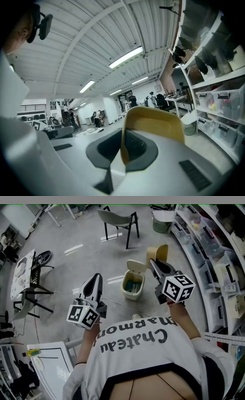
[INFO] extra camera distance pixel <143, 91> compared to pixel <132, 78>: 74 centimetres.
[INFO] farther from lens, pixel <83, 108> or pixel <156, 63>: Pixel <83, 108>.
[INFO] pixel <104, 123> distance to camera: 430 centimetres.
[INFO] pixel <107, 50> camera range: 149 centimetres.
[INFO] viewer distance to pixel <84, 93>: 373 centimetres.
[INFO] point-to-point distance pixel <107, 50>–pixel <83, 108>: 563 centimetres.
